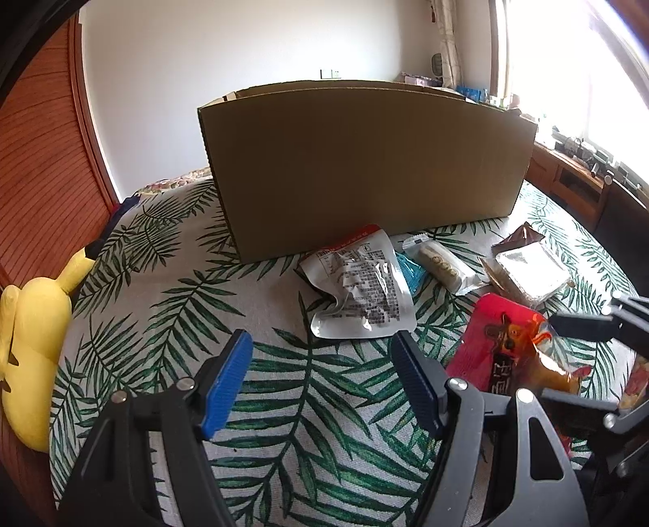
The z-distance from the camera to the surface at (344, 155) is 0.143 metres.
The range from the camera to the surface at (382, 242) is 0.167 metres.
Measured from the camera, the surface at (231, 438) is 0.098 metres away.
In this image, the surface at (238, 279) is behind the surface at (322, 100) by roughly 0.063 metres.
